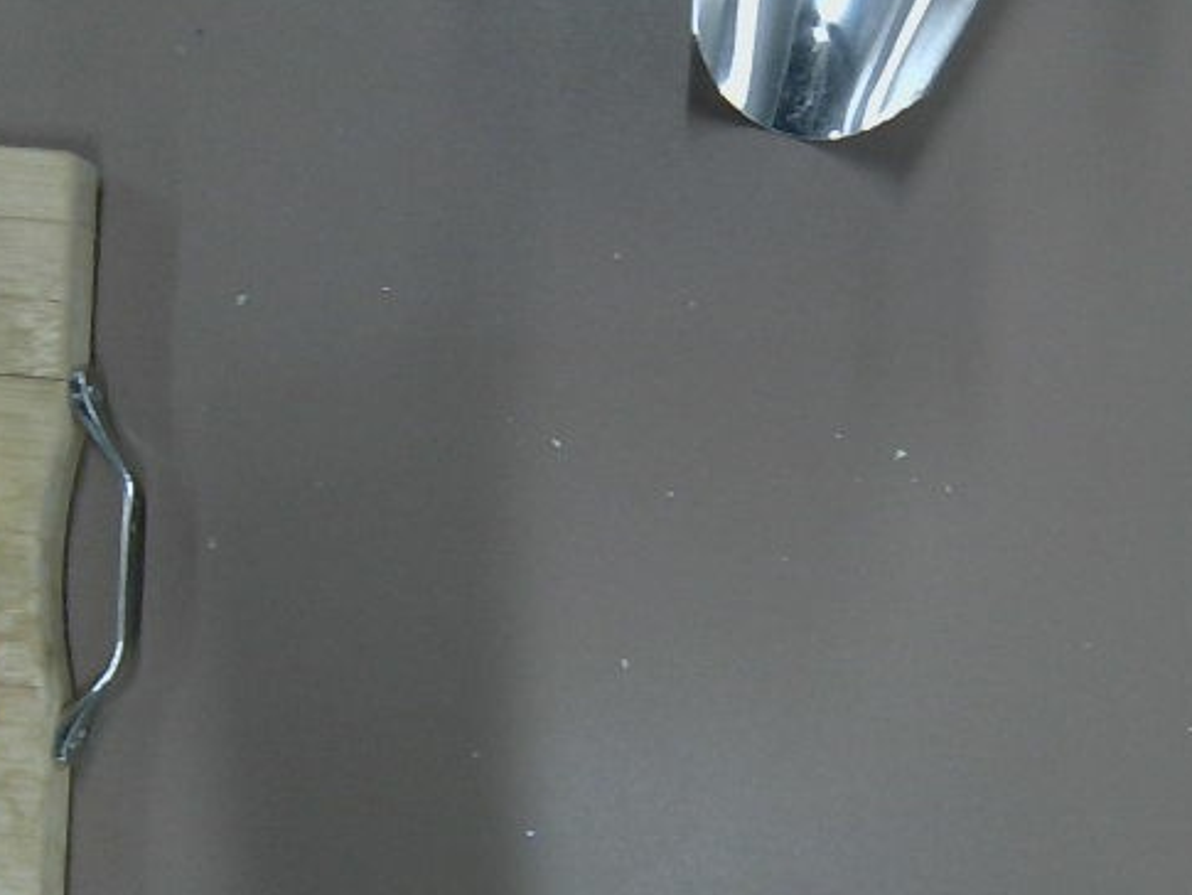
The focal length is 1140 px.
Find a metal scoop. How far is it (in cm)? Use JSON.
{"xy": [822, 43], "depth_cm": 32.1}
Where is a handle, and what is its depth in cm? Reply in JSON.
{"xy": [84, 394], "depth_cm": 33.4}
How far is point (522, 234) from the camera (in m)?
0.340
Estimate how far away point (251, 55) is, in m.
0.338
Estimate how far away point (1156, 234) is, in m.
0.338
